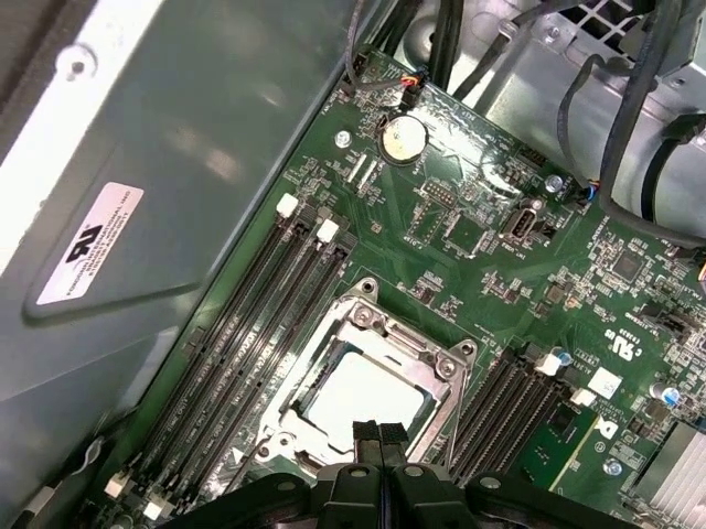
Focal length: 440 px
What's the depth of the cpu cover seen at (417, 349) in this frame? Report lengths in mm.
Approximately 201 mm.
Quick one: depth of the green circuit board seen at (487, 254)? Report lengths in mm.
Approximately 206 mm.
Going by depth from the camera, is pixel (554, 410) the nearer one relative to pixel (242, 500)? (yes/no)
No.
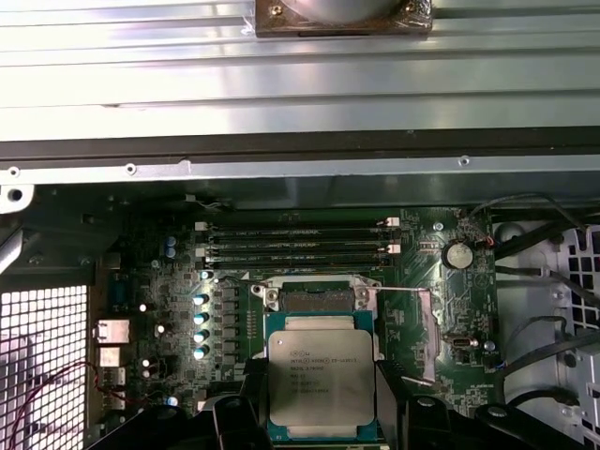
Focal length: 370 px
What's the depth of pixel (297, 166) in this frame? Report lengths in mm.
Approximately 153 mm.
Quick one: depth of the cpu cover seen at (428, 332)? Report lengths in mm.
Approximately 232 mm.
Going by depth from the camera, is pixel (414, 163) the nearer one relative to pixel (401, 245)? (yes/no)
Yes.
